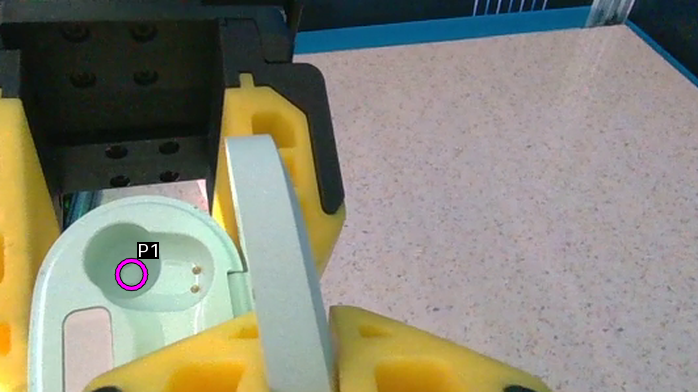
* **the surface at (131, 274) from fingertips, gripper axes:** 3.6 cm to the left; 0.2 cm up; 1.2 cm forward
